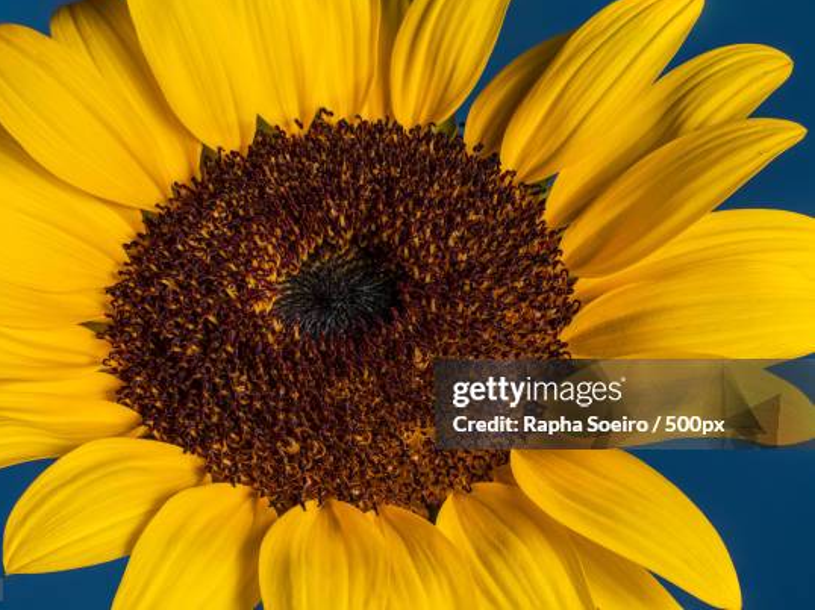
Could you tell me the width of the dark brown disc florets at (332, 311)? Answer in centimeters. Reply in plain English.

For the dark brown disc florets at (332, 311), the width is 7.9 centimeters.

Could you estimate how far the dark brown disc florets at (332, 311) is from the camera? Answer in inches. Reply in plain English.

From the viewpoint of this photo, the dark brown disc florets at (332, 311) is 12.6 inches away.

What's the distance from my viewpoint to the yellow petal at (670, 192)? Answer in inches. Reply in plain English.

The yellow petal at (670, 192) appears at a camera distance of 12.3 inches.

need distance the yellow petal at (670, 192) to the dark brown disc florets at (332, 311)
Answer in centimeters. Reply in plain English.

Taking depth into account, the yellow petal at (670, 192) and the dark brown disc florets at (332, 311) are 6.0 centimeters apart.

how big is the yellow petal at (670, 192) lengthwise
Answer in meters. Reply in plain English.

End to end, the yellow petal at (670, 192) spans about 0.044 meters.

